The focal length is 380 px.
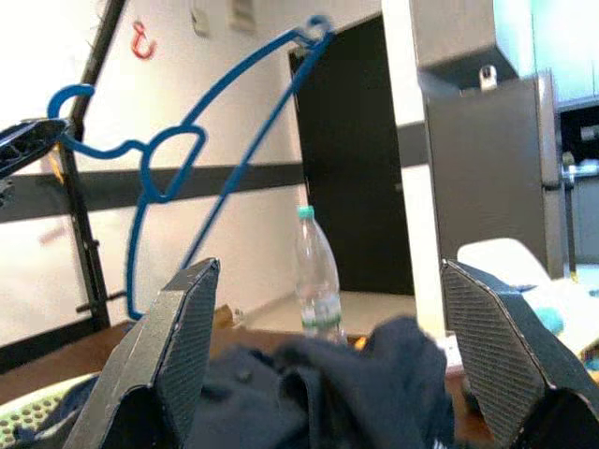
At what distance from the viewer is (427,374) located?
11.77 inches

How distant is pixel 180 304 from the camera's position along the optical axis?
8.2 cm

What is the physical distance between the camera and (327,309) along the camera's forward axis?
2.111 feet

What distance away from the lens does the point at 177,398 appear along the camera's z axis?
7.4 cm

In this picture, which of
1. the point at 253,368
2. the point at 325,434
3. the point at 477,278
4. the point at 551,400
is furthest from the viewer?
the point at 253,368

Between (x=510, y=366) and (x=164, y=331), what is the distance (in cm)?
7.1

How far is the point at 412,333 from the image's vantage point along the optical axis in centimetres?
33.2

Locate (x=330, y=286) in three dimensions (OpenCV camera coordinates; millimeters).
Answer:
(52, 125, 653)

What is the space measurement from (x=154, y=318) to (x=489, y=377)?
0.08 m

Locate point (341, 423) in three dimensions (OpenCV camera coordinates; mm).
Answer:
(26, 134, 239)

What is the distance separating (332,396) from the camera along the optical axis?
0.827ft

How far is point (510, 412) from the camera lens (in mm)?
75

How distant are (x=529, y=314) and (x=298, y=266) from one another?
23.19 inches

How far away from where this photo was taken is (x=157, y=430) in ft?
0.24

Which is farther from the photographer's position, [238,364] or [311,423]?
[238,364]

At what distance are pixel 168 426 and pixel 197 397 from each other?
1.3 cm

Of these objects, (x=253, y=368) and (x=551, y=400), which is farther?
(x=253, y=368)

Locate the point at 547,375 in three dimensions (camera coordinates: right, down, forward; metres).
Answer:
(0.044, 0.029, 0.067)

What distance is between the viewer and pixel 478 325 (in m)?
0.09

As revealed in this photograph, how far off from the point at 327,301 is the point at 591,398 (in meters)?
0.59

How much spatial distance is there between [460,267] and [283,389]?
0.680ft

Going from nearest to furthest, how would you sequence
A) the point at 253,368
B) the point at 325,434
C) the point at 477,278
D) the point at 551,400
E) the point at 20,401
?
the point at 551,400 → the point at 477,278 → the point at 325,434 → the point at 253,368 → the point at 20,401
